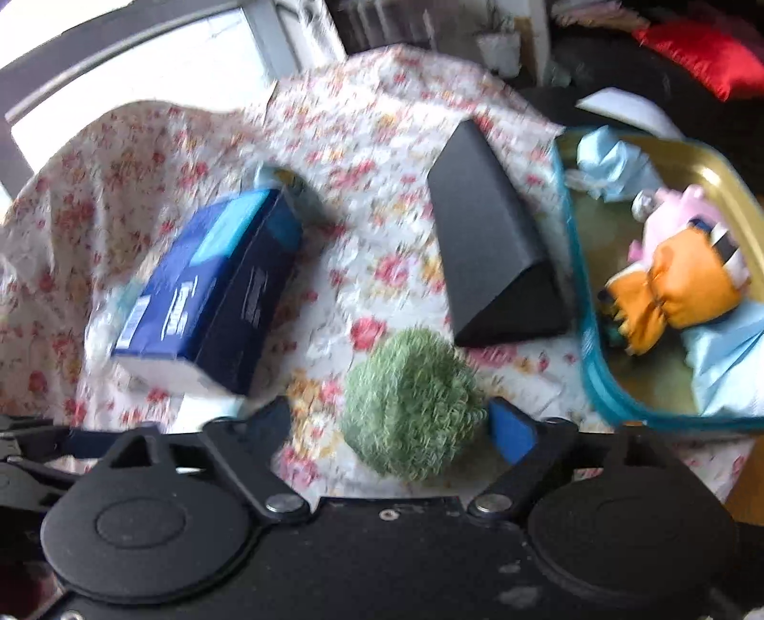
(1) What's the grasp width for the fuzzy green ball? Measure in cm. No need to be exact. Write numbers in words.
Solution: six centimetres
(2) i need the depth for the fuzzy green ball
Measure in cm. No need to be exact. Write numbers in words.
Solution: twelve centimetres
